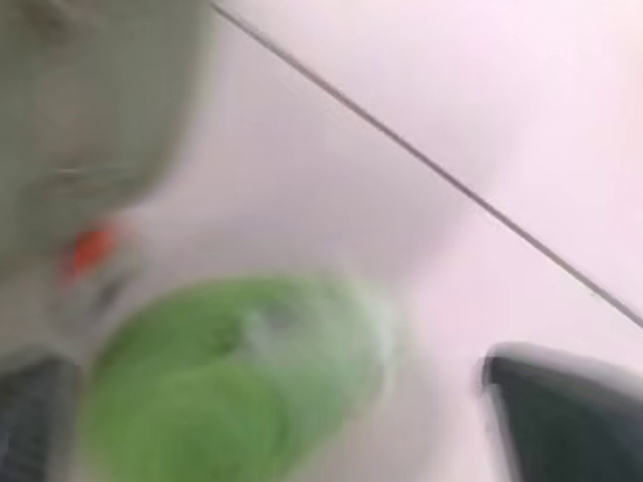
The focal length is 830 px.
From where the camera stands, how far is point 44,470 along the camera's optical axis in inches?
3.11

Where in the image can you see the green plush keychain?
[232, 384]

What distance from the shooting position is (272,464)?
14.8cm

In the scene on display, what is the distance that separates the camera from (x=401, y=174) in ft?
0.763

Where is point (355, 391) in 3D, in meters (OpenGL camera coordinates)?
(0.007, -0.029, -0.160)

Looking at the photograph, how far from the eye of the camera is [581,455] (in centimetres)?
8.2

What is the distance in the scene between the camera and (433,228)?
222mm

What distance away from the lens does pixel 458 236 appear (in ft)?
0.732

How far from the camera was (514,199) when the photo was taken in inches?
9.46

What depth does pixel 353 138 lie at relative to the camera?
0.236m
